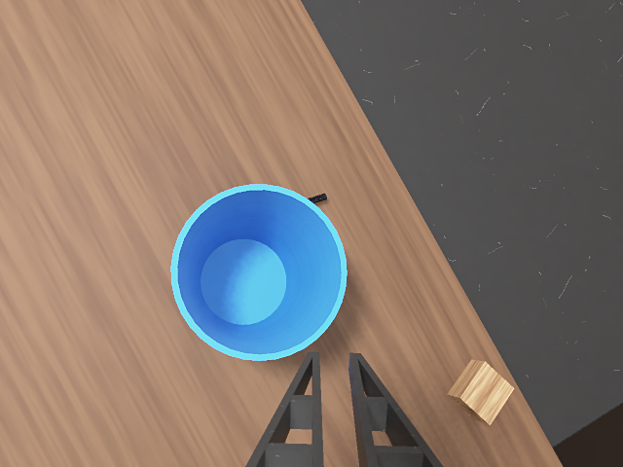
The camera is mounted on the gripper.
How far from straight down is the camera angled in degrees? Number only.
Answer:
17
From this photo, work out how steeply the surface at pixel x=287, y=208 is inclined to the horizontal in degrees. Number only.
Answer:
81
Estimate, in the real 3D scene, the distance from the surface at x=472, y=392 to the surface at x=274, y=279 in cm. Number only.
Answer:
15.4
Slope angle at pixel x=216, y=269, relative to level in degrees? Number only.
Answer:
0
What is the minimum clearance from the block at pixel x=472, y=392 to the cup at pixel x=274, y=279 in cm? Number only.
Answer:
12.8
